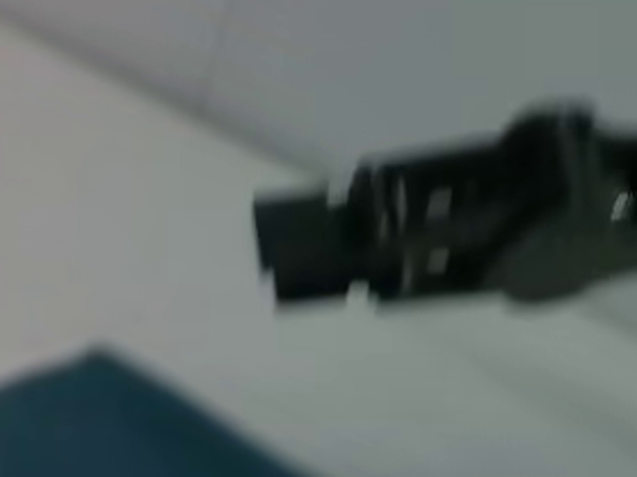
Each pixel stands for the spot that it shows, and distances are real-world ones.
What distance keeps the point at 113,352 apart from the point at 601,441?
21.1cm

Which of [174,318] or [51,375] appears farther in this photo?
[174,318]

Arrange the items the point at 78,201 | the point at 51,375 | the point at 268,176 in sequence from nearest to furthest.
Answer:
the point at 51,375 → the point at 78,201 → the point at 268,176

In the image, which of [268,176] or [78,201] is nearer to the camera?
[78,201]

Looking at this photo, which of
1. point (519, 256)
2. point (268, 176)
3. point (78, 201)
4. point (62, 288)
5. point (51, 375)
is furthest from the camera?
point (268, 176)

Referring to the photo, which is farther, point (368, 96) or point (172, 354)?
point (368, 96)

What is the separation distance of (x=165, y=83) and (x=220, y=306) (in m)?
0.35

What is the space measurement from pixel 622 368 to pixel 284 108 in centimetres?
29.4

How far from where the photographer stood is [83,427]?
43.7 centimetres

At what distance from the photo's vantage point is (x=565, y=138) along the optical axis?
290mm

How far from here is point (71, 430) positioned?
17.05 inches

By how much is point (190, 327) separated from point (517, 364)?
163mm

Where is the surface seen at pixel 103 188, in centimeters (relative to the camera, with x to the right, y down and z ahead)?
(-10.3, -2.4, 68.6)

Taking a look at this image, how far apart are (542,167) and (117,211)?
39.1cm

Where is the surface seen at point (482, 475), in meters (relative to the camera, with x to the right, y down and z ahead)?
(0.060, 0.087, 0.504)

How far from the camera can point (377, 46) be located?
82.3 centimetres

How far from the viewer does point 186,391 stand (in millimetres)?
495

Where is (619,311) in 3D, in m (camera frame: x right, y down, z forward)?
(0.166, 0.040, 0.755)

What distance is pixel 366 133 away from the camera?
32.86 inches

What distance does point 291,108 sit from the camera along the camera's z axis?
2.827ft

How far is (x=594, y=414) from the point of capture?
0.60 m

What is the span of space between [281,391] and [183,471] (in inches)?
4.01

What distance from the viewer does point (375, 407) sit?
53.4 cm
